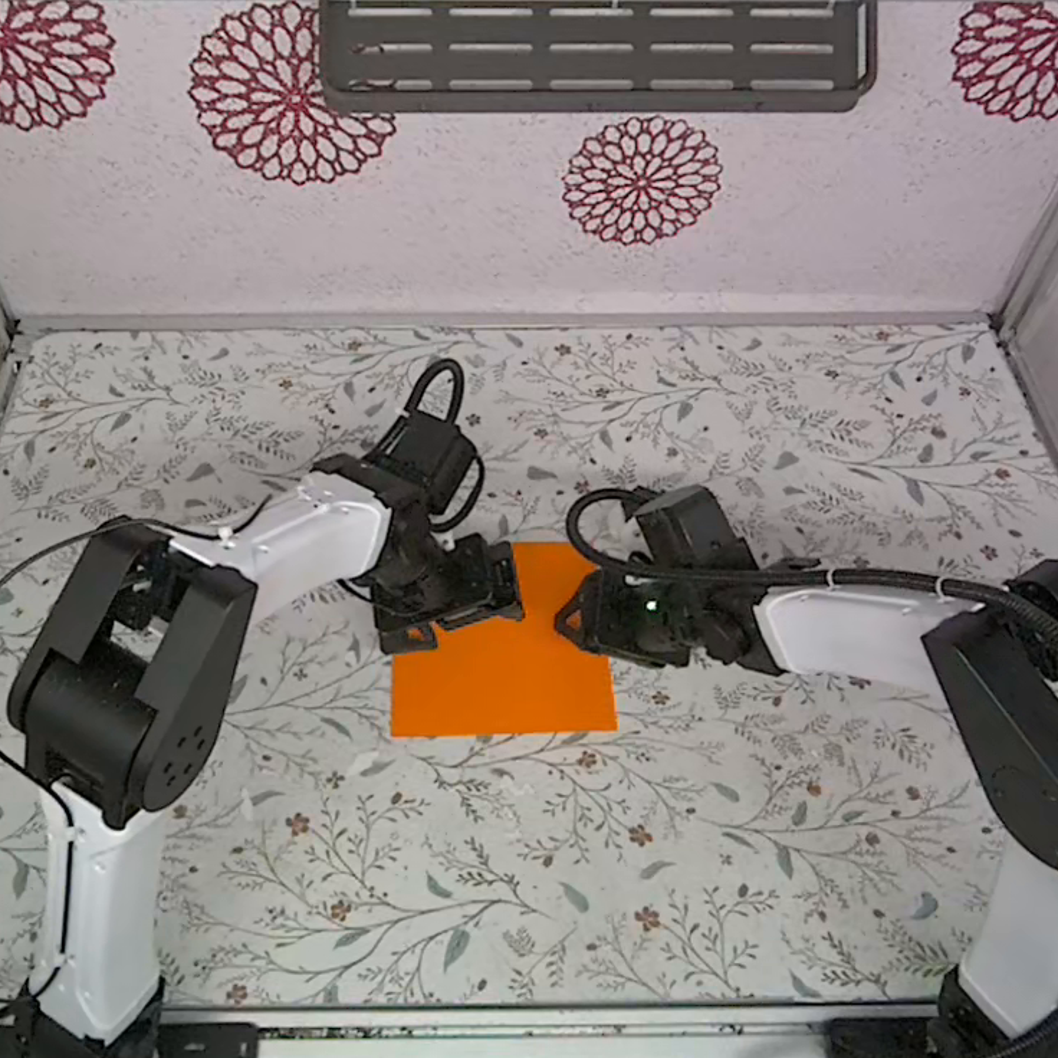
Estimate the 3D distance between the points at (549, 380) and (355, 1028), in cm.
66.4
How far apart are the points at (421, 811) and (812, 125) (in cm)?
77.2
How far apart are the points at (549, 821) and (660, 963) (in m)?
0.132
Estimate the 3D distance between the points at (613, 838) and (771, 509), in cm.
38.0
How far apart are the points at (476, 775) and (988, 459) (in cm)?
63.5
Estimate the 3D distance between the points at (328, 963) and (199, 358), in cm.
66.0
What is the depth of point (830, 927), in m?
0.826
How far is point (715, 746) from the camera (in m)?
0.916
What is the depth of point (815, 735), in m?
0.927
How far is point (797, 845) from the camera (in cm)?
86.3
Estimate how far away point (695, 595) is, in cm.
77.4
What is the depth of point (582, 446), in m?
1.133
